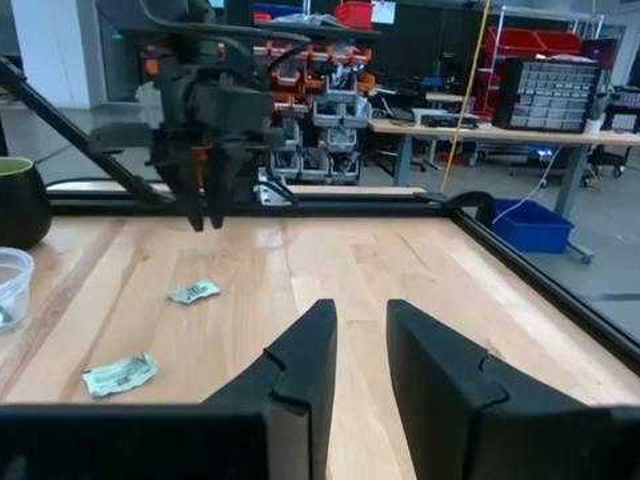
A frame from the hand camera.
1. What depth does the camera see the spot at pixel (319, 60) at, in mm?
2130 mm
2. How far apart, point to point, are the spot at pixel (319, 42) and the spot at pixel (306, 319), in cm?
225 cm
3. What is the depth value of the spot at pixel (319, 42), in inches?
83 in
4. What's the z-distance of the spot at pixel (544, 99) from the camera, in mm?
2573 mm
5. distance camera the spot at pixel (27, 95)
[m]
0.59 m
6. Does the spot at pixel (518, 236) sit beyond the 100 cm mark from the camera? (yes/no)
yes
